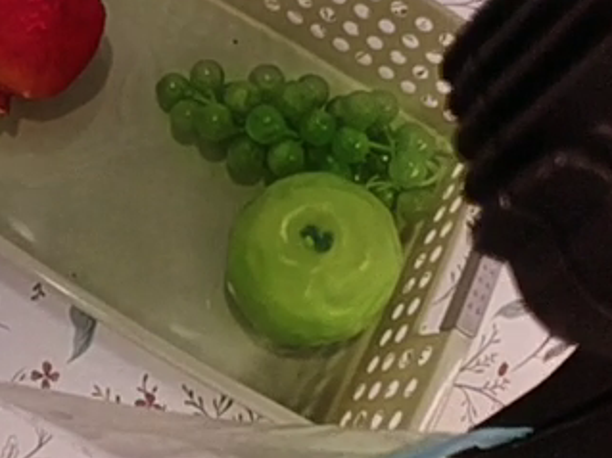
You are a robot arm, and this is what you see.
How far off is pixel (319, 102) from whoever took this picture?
Around 32.7 centimeters.
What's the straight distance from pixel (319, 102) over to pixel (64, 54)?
Around 12.8 centimeters.
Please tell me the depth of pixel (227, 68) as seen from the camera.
Around 35.1 centimeters.
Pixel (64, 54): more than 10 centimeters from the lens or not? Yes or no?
Yes.
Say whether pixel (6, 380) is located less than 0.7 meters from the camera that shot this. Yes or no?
Yes.
